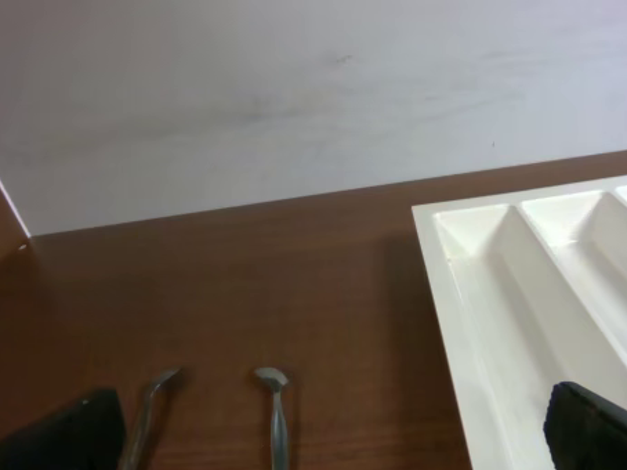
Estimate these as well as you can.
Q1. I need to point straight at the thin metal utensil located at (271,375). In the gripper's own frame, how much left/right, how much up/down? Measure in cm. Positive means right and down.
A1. -5.0, 15.8

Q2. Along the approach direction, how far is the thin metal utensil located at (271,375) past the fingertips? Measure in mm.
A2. 188

